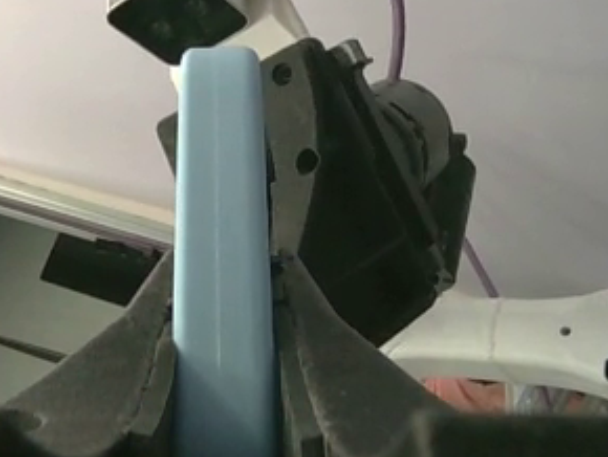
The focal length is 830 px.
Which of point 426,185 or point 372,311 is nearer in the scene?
point 372,311

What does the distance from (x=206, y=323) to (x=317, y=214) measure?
6.71 inches

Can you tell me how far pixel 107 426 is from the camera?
0.07m

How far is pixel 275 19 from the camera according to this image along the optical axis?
305 millimetres

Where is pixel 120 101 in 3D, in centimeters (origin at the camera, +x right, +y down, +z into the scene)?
(-19.8, -13.6, 86.6)

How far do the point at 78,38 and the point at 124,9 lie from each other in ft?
1.89

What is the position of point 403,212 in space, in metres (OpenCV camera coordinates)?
(0.035, -0.006, 0.296)

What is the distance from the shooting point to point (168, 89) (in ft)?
2.77

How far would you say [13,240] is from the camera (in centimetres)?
380.1

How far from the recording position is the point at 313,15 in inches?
30.49

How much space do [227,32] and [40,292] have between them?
3.49 metres

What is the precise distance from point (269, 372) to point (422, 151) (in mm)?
271

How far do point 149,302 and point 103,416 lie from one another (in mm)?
37

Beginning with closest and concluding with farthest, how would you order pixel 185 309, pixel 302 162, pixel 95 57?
pixel 185 309 < pixel 302 162 < pixel 95 57

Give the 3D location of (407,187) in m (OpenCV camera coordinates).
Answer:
(0.036, -0.015, 0.296)

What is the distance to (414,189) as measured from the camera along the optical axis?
0.30 meters

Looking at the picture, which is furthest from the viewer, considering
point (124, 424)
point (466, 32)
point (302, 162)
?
point (466, 32)

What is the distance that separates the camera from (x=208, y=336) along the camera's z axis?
0.314ft

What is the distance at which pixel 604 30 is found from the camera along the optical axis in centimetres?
73.2

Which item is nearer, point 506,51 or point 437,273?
point 437,273

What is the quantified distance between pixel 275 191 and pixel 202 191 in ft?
0.53

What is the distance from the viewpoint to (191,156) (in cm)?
10.9

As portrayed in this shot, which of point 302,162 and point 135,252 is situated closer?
point 302,162
